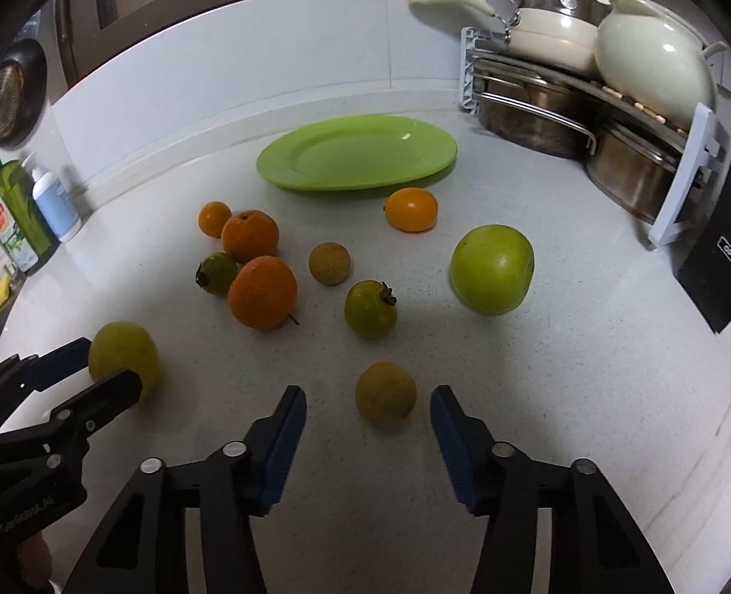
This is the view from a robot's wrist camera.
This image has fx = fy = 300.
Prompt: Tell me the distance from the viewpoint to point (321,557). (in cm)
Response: 9.0cm

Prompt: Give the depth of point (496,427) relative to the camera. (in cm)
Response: 12.3cm

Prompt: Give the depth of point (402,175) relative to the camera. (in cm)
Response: 24.8cm

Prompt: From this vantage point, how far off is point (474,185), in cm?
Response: 26.5cm

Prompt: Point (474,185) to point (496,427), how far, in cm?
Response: 22.7cm

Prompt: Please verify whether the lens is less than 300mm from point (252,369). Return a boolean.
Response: True

